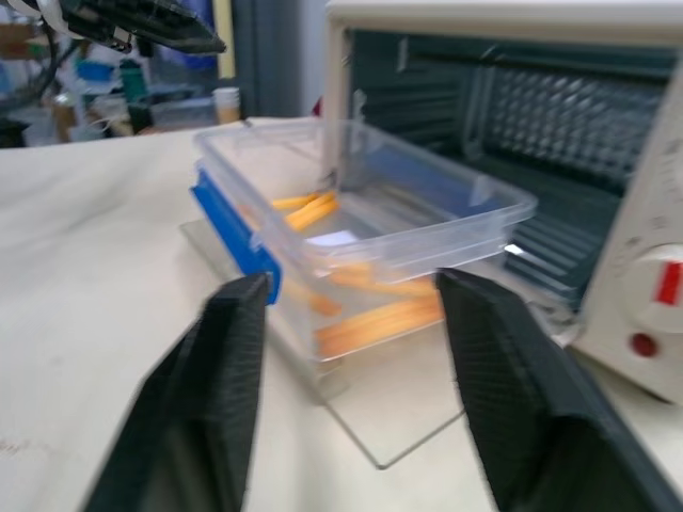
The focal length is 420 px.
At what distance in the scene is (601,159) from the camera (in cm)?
38.8

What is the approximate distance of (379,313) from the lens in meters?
0.215

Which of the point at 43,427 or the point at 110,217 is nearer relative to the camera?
the point at 43,427

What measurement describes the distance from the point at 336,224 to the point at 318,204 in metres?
0.027

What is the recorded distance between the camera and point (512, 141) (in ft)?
1.490

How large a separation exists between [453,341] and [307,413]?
0.150m

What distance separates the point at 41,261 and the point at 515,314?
0.392 metres

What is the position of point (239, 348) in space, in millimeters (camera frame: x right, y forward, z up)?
(-16, 72, -16)

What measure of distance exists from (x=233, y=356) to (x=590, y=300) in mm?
230

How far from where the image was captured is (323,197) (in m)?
0.375

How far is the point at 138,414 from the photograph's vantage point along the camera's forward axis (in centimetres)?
6.3

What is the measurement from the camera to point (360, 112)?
1.254 feet

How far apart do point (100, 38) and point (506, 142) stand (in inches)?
15.39

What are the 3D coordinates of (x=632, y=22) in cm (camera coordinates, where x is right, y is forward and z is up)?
(12.8, 18.0, 10.1)

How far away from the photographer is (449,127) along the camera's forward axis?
19.09 inches

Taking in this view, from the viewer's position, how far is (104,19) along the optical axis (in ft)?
0.926

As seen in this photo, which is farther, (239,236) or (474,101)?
(474,101)

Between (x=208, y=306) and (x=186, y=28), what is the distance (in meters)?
0.293

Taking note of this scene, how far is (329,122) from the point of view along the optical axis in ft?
1.204

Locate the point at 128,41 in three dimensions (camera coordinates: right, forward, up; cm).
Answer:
(-14.6, 29.4, 15.1)
